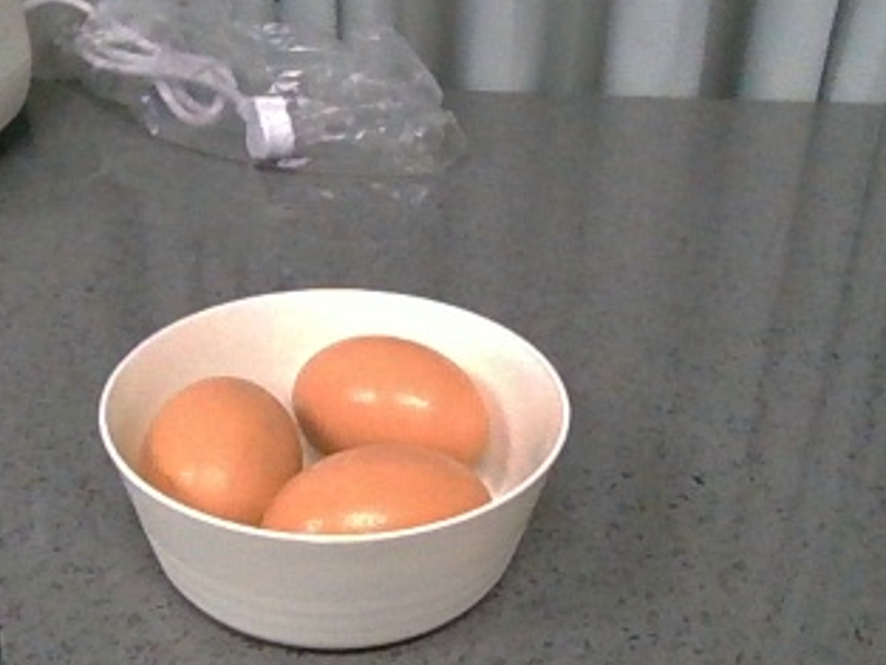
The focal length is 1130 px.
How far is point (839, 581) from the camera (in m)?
0.298
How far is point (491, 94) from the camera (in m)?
0.685
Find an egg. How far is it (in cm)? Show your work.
Pixel: (372, 488)
Opposite edges: (284, 489), (485, 489)
Size in the image = 485 - 284 = 201 px
Physical size: about 4.8 cm
Distance = focal length * physical size / size in the image = 1130 * 4.8 / 201 = 27.0 cm
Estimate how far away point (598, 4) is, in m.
0.689
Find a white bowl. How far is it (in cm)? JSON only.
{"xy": [281, 587], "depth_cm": 25.3}
